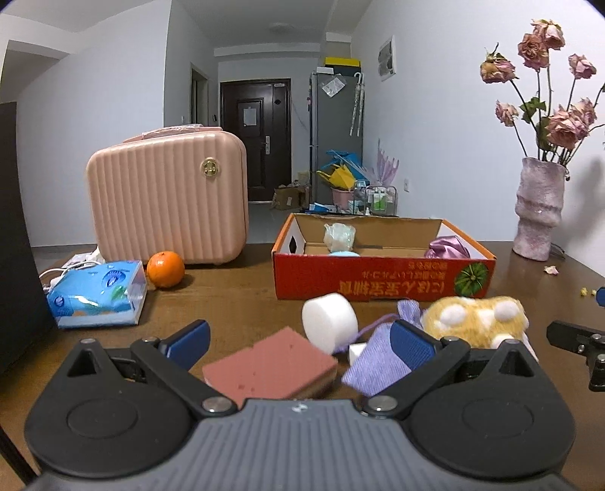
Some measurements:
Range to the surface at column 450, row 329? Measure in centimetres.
21.3

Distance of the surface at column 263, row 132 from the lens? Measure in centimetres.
437.6

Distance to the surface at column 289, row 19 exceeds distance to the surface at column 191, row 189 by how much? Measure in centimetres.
227.9

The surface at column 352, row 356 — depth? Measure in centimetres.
26.3

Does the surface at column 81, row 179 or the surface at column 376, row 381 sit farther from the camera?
surface at column 81, row 179

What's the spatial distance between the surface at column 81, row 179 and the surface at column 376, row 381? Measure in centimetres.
331.4

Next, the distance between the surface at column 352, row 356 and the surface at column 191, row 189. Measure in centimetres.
35.1

